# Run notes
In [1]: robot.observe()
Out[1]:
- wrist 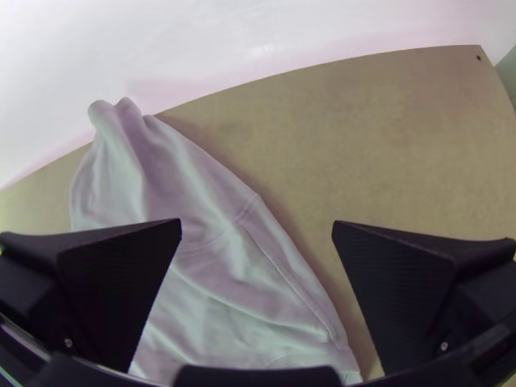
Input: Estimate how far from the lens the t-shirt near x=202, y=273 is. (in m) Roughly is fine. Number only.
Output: 0.20
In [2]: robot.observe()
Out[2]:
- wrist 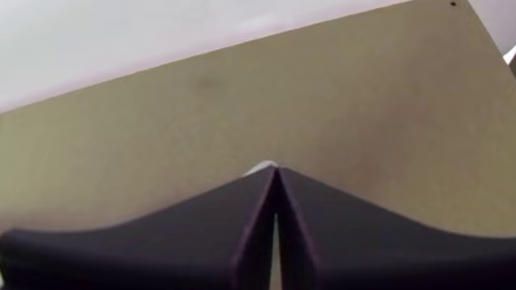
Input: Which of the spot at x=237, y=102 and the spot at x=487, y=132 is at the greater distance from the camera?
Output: spot at x=237, y=102
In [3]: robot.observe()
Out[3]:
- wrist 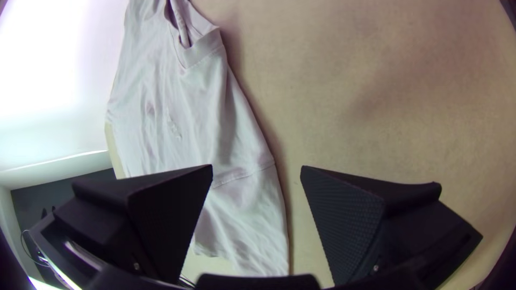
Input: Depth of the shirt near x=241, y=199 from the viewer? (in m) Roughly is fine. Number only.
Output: 0.19
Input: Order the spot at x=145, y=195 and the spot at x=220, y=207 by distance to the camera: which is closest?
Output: spot at x=145, y=195
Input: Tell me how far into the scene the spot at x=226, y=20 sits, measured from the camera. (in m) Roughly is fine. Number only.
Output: 0.18
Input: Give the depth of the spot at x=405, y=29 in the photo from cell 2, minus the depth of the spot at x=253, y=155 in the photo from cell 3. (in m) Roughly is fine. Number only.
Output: 0.23
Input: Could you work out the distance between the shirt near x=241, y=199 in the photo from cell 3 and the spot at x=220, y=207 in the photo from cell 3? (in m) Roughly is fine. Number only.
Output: 0.05
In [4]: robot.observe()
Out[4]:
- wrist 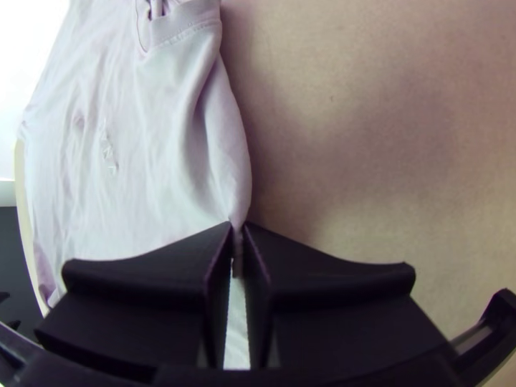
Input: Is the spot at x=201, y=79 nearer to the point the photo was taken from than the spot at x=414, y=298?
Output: no
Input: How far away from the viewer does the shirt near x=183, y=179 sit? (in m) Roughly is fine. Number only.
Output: 0.13
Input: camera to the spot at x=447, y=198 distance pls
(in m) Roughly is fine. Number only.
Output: 0.09
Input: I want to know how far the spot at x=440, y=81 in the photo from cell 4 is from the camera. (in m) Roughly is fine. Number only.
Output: 0.08
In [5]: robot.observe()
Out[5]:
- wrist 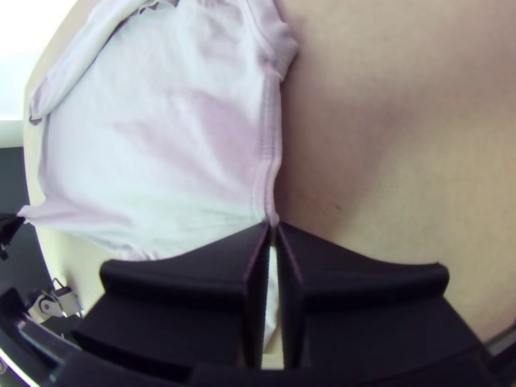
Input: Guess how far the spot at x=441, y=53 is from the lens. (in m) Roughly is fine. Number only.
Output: 0.11
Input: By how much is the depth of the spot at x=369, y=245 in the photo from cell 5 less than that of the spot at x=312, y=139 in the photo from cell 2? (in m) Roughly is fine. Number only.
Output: 0.22
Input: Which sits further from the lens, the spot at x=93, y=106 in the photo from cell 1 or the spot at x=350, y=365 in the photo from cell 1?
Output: spot at x=93, y=106 in the photo from cell 1
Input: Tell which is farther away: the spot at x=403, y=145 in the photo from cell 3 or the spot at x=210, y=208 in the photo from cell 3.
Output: spot at x=210, y=208 in the photo from cell 3
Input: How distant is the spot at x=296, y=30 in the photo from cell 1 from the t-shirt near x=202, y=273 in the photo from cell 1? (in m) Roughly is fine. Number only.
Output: 0.23
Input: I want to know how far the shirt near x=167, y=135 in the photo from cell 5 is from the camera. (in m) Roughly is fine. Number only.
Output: 0.20
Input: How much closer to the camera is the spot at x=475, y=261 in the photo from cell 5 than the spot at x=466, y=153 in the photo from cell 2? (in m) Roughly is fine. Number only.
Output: 0.22
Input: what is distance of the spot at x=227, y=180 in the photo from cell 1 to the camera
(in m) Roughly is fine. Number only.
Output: 0.20
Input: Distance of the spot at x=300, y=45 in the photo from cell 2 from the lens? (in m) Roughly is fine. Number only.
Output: 0.42
